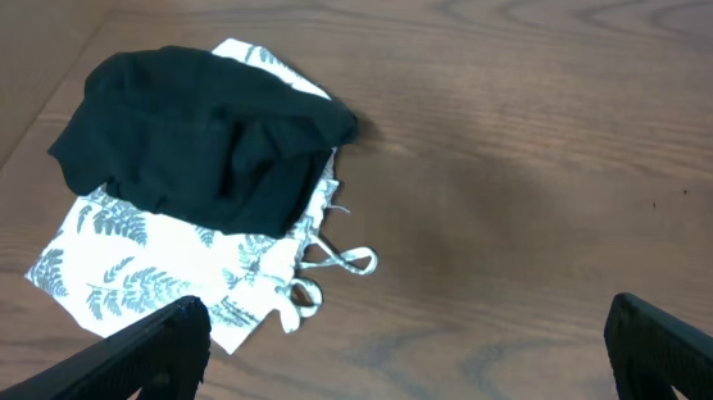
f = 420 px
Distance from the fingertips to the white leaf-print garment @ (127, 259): 36.1 cm.
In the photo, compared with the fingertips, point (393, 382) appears lower.
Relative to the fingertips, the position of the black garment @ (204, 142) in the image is higher.
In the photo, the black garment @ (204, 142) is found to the left of the gripper.
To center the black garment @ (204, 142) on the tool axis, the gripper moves 15.8 cm to the left and 5.6 cm down.
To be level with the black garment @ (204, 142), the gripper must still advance 24.0 cm.
